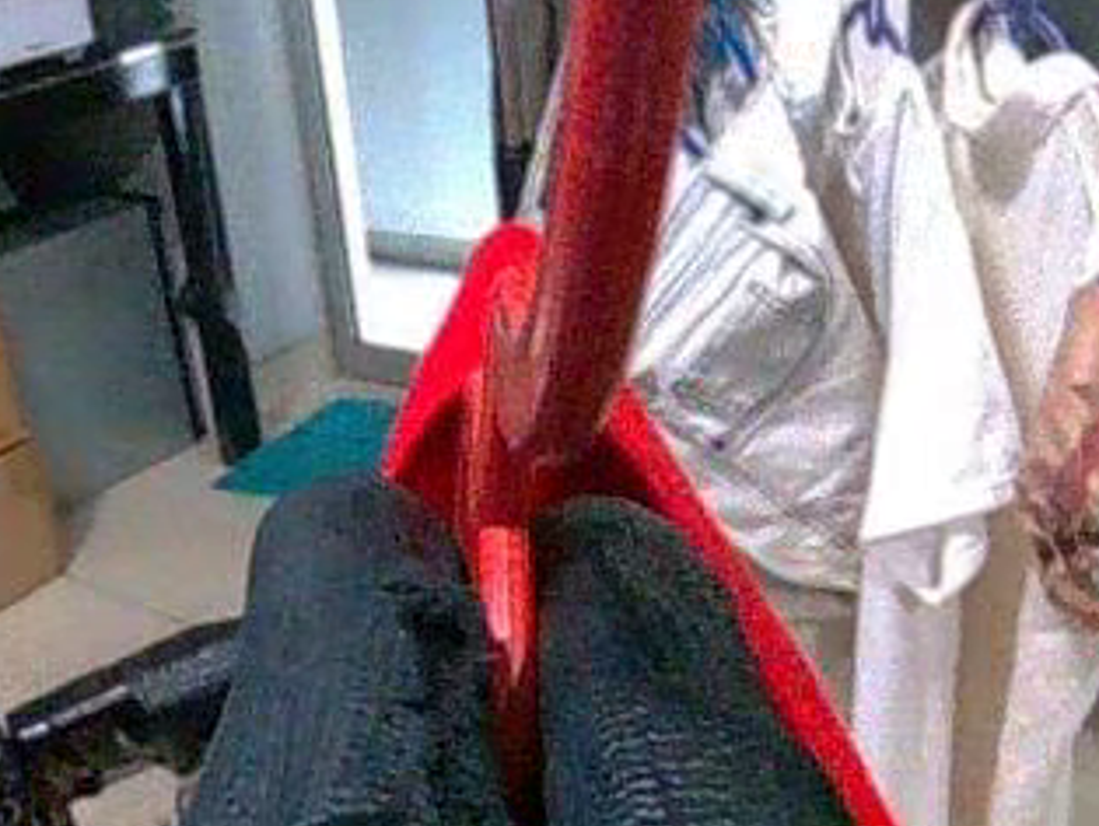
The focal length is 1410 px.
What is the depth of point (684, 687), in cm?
7.0
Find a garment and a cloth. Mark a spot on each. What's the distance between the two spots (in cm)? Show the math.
Garment: pixel (946, 432), depth ≈ 68.7 cm
Cloth: pixel (1041, 173), depth ≈ 68.9 cm
Gap in the image plane ≈ 13.6 cm
Depth gap = 68.9 - 68.7 = 0.2 cm
Straight-line distance = sqrt(gap in the image plane^2 + depth gap^2) = sqrt(13.6^2 + 0.2^2) = 13.6 cm
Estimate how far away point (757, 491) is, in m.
0.794
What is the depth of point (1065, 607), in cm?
69.6
